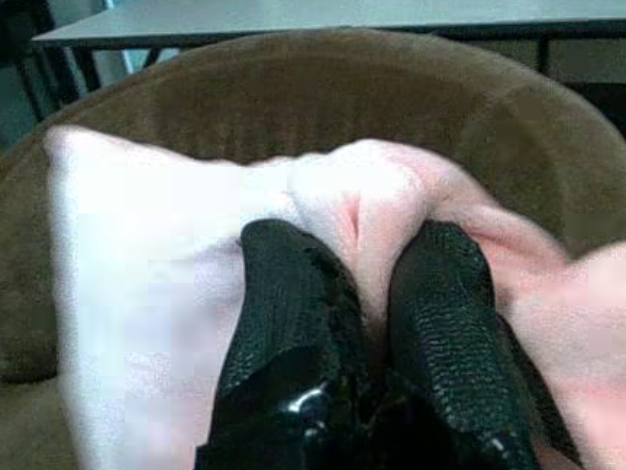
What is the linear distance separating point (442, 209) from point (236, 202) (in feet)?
0.142

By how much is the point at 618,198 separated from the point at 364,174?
0.438m

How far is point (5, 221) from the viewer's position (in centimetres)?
72.4

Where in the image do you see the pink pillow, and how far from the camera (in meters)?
[136, 321], 0.125 meters

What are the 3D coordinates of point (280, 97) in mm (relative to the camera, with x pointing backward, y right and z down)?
(-716, -40, -170)

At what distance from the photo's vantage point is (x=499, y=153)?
0.536 metres

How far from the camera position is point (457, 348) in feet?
0.209

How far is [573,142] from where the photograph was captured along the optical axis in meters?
0.502

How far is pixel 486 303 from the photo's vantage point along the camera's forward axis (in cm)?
6.9

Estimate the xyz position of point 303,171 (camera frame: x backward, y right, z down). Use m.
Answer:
(-0.100, -0.002, -0.011)

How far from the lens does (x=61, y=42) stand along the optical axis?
103.1cm

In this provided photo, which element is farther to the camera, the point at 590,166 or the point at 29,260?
the point at 29,260

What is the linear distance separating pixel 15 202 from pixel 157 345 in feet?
2.299

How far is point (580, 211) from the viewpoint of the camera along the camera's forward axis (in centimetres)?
46.4

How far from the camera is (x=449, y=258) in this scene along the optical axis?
7.6 centimetres

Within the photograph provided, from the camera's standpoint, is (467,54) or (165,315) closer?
(165,315)

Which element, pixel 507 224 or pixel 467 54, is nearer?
pixel 507 224

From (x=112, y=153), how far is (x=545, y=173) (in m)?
0.417
